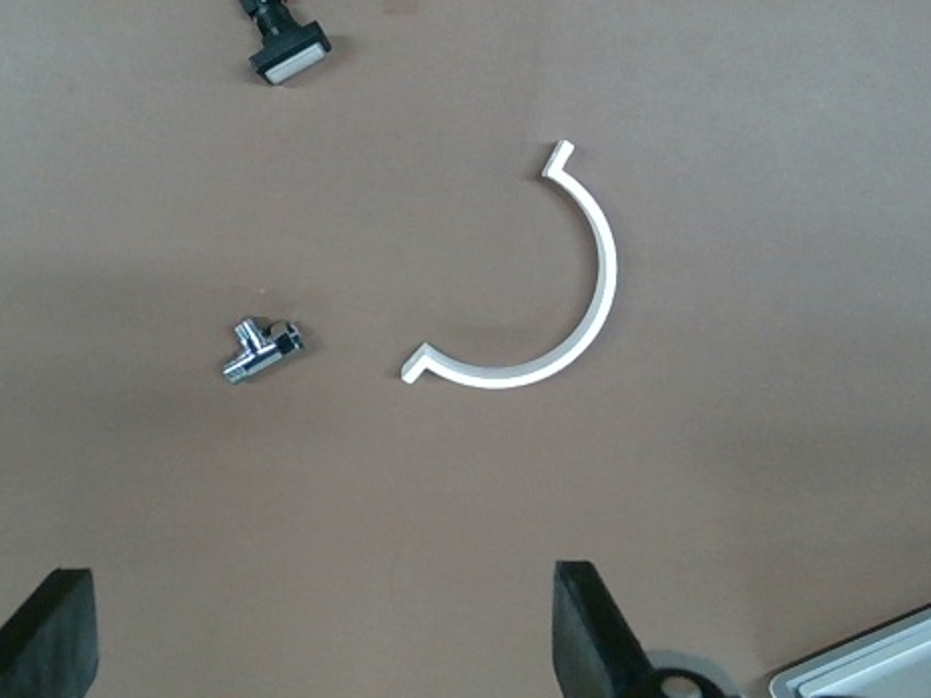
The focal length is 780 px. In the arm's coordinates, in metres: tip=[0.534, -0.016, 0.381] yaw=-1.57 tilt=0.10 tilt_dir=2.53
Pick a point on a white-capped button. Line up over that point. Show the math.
White-capped button: pixel (281, 31)
Spot straight below the gripper: (394, 285)
Gap right in the image ≈ -0.069 m
Gap up in the image ≈ 0.171 m
Image right, in the arm's axes = (cos(yaw), sin(yaw)) = (cos(-1.57), sin(-1.57)) = (0.001, -1.000)
Image up, in the arm's axes = (-sin(yaw), cos(yaw)) = (1.000, 0.001)
Move = gap right × image right + gap up × image up = -0.069 × (0.001, -1.000) + 0.171 × (1.000, 0.001) = (0.171, 0.069) m
New position = tip + move = (0.534, -0.016) + (0.171, 0.069) = (0.705, 0.053) m
Distance to move = √(0.171² + 0.069²) = 0.184 m
Lined up already (within 0.02 m)? 0.184 ≥ 0.02, so no
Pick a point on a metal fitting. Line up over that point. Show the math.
Metal fitting: pixel (257, 350)
Spot straight below the gripper: (394, 285)
Gap right in the image ≈ -0.094 m
Gap up in the image ≈ -0.041 m
Image right, in the arm's axes = (cos(yaw), sin(yaw)) = (cos(-1.57), sin(-1.57)) = (0.001, -1.000)
Image up, in the arm's axes = (-sin(yaw), cos(yaw)) = (1.000, 0.001)
Move = gap right × image right + gap up × image up = -0.094 × (0.001, -1.000) + (-0.041) × (1.000, 0.001) = (-0.041, 0.094) m
New position = tip + move = (0.534, -0.016) + (-0.041, 0.094) = (0.493, 0.078) m
Distance to move = √((-0.041)² + 0.094²) = 0.103 m
Lined up already (within 0.02 m)? 0.103 ≥ 0.02, so no
